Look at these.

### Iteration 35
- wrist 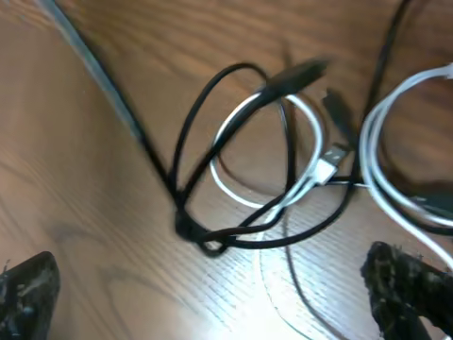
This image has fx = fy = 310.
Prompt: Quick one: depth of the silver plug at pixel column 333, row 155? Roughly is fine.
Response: ~0.21 meters

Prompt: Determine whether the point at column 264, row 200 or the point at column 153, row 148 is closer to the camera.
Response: The point at column 264, row 200

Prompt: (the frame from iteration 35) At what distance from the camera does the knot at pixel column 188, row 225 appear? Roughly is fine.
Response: ~0.26 meters

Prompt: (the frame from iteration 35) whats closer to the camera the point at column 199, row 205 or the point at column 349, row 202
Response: The point at column 349, row 202


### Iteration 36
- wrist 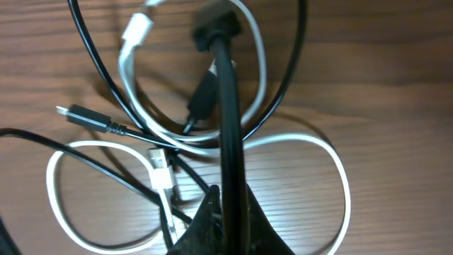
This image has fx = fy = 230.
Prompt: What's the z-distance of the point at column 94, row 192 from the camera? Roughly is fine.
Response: ~0.16 meters

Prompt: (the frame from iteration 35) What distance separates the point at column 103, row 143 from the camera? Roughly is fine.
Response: ~0.31 meters

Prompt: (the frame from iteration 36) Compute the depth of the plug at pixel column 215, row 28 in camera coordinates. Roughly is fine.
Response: ~0.13 meters

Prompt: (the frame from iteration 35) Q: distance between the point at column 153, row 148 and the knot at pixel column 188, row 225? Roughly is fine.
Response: ~0.08 meters

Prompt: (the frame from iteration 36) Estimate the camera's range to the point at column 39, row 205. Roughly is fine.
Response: ~0.16 meters

